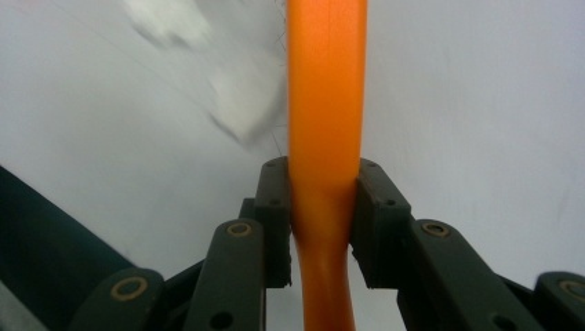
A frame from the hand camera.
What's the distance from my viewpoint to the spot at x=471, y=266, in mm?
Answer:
59 mm
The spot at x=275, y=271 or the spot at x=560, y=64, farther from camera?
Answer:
The spot at x=560, y=64
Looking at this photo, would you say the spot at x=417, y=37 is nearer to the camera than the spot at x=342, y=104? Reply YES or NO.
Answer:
NO
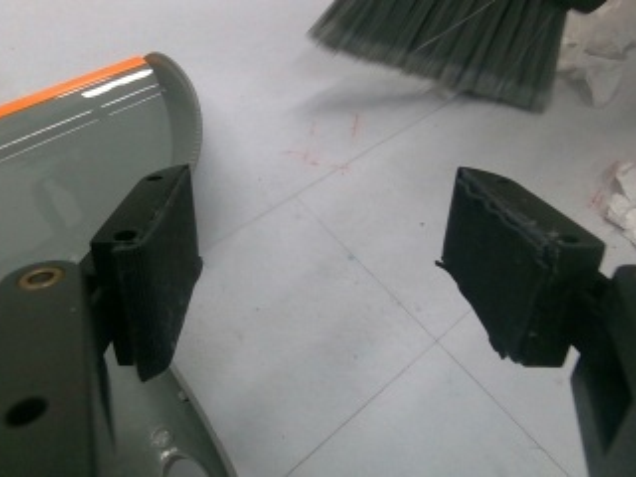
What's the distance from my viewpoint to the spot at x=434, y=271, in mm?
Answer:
191 mm
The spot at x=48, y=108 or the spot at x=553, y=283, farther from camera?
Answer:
The spot at x=48, y=108
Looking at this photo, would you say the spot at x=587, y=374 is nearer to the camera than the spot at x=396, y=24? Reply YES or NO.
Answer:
YES
